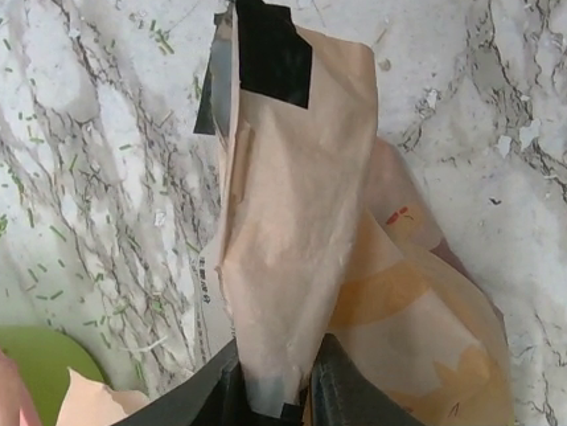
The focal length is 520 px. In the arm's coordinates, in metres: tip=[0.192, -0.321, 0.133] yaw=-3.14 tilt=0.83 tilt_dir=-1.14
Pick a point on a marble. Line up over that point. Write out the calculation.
Marble: pixel (554, 101)
Going straight down, the gripper lands at: (390, 286)
Error right in the image ≈ 0.069 m
Error up in the image ≈ 0.082 m
Image right, in the arm's axes = (cos(yaw), sin(yaw)) = (cos(-3.14), sin(-3.14)) = (-1.000, -0.002)
Image up, in the arm's axes = (-sin(yaw), cos(yaw)) = (0.002, -1.000)
Move = error right × image right + error up × image up = 0.069 × (-1.000, -0.002) + 0.082 × (0.002, -1.000) = (-0.069, -0.082) m
New position = tip + move = (0.192, -0.321) + (-0.069, -0.082) = (0.123, -0.403) m
Length of the move = √((-0.069)² + (-0.082)²) = 0.107 m
Lined up before moving (within 0.02 m)? 0.107 ≥ 0.02, so no
